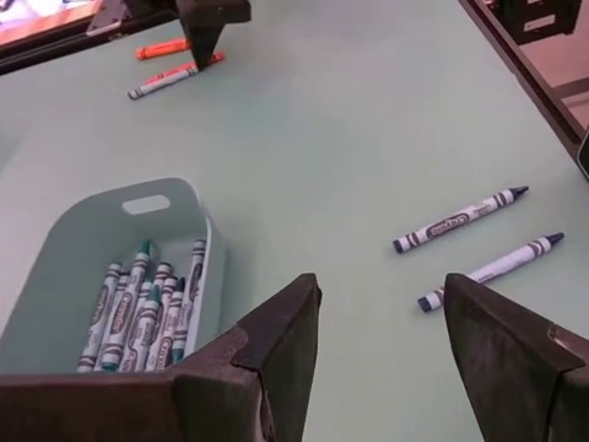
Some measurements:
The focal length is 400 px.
lateral offset of the pale grey-green tray at 33,289 from the gripper fingers, in inches? Format: JSON Use signs: + is right.
=> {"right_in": -7.5}
What distance along the pointing axis separates the jaws from the pale grey-green tray at 33,289, in inches? Format: JSON
=> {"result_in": 4.1}
